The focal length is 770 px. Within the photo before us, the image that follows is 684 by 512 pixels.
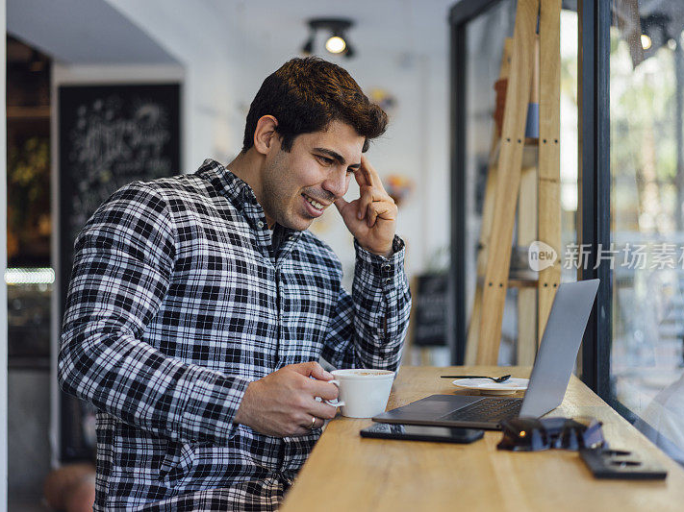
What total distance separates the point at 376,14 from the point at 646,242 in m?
3.50

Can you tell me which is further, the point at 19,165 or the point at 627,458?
the point at 19,165

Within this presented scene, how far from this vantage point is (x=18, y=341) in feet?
13.6

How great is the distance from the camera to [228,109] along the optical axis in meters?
5.33

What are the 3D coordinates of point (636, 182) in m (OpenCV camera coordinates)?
(0.77, -0.19, 2.00)

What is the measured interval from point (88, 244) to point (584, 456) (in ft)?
2.83

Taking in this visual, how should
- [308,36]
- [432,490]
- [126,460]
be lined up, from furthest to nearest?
1. [308,36]
2. [126,460]
3. [432,490]

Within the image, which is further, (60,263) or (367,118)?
(60,263)

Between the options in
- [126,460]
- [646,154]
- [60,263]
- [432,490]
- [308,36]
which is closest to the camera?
[432,490]

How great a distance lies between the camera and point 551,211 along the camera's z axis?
226 centimetres

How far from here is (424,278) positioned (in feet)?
17.5

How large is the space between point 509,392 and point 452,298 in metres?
1.67

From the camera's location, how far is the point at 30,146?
471 centimetres

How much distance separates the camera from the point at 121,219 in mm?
1338

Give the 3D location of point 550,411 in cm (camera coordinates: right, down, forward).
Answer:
(35, 26, 126)

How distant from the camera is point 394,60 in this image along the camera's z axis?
6.08 m

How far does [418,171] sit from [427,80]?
2.39 feet

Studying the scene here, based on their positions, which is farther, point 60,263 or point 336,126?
point 60,263

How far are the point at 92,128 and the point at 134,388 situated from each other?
3.14 meters

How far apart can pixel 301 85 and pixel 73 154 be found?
283 cm

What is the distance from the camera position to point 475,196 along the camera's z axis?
135 inches

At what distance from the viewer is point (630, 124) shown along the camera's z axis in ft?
6.55

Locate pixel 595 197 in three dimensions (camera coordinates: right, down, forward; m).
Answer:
(0.67, -0.16, 2.02)
